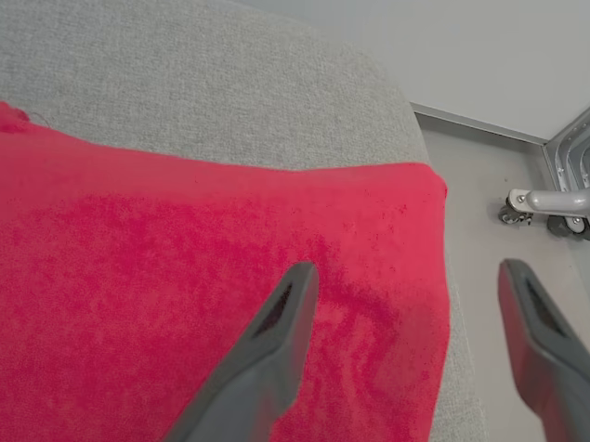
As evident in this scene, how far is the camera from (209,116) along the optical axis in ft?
0.976

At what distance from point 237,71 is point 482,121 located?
575 millimetres

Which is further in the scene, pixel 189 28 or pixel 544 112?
pixel 544 112

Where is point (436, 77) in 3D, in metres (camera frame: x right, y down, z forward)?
(0.216, -0.225, 0.688)

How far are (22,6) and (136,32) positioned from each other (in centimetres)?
5.9

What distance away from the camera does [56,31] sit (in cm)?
29.9

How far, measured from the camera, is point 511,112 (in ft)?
2.437

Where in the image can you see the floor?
[493,177]

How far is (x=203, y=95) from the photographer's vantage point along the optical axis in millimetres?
306

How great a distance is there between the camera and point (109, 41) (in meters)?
0.307

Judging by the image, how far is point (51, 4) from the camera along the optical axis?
1.013 ft

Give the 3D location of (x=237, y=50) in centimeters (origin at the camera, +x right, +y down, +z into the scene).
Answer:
(-3.9, -11.9, 34.0)

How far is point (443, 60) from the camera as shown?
657 millimetres

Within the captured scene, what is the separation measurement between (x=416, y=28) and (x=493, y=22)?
4.22 inches

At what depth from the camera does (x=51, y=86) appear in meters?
0.277

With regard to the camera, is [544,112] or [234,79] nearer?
[234,79]

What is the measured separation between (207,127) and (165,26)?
0.290ft
